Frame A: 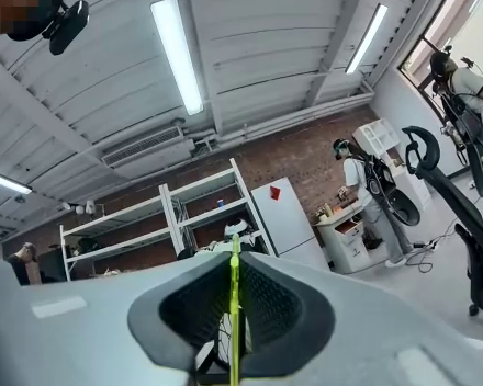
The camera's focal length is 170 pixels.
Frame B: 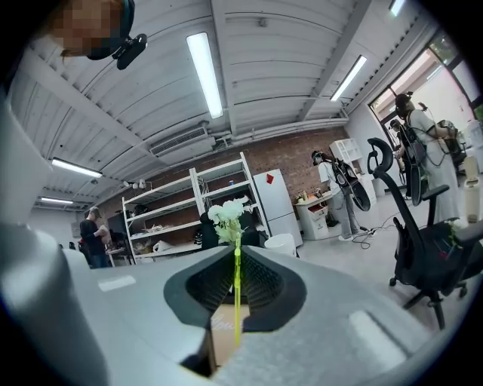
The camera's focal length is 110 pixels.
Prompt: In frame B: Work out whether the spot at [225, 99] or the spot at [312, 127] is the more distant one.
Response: the spot at [312, 127]

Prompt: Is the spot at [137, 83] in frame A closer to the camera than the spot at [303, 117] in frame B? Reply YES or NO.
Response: YES

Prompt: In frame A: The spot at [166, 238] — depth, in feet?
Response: 8.1 feet

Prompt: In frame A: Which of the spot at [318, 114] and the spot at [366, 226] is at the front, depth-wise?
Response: the spot at [366, 226]

